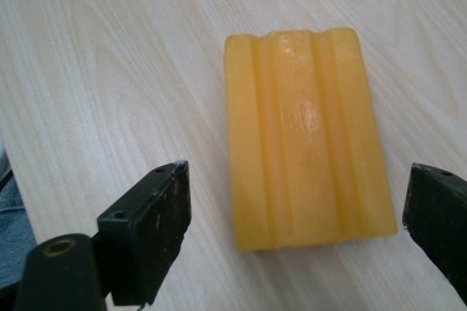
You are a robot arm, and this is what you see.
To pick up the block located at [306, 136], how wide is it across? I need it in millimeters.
Around 71 mm, I'd say.
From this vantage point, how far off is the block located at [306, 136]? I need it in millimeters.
Somewhere near 133 mm.
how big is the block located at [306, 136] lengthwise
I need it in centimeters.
Around 10.6 cm long.
